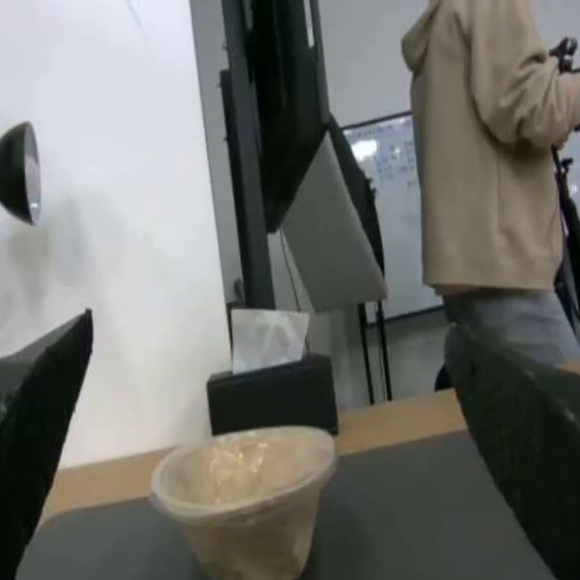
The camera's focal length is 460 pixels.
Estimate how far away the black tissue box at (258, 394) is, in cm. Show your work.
True size ≈ 19.4 cm
Edges: (208, 395), (334, 394)
Apparent size = √((334 − 208)² + (395 − 394)²) = 126 px
Depth = focal length × true size ÷ apparent size = 460 × 19.4 ÷ 126 = 70.8 cm
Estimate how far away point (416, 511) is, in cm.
40.6
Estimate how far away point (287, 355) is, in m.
0.74
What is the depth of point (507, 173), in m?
1.20
